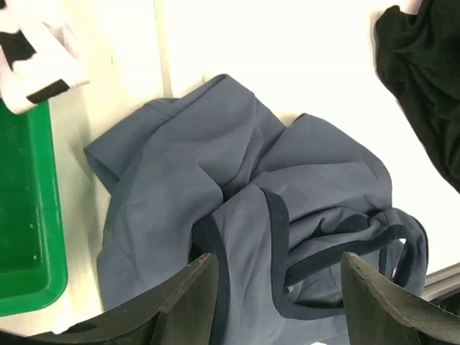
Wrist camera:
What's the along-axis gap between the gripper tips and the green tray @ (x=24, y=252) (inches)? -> 2.5in more.
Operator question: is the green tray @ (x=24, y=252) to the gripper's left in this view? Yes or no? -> Yes
